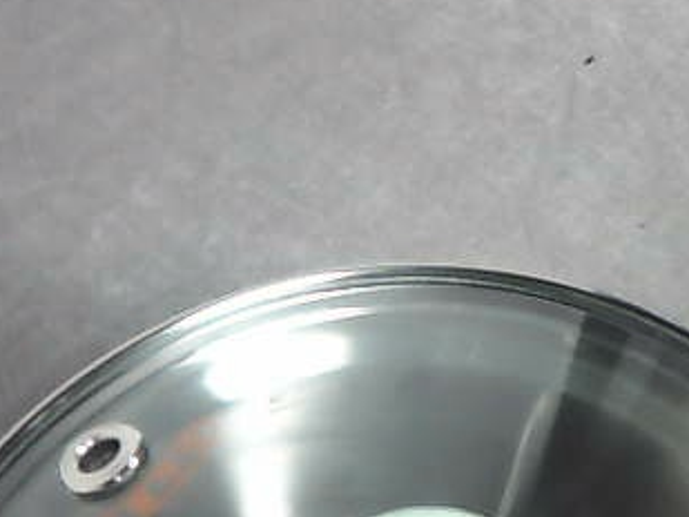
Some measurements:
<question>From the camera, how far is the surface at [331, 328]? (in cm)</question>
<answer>It's roughly 17.6 centimeters from the lens.</answer>
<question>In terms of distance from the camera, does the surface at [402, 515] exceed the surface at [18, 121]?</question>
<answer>No</answer>
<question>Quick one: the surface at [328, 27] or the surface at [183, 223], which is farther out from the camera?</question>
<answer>The farther one is the surface at [328, 27].</answer>
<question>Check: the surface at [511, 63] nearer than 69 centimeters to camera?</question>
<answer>Yes</answer>
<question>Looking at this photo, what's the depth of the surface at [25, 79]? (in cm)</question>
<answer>42.9 centimeters or so.</answer>
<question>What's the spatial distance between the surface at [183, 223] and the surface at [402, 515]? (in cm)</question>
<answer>Best guess: 28.1 centimeters.</answer>
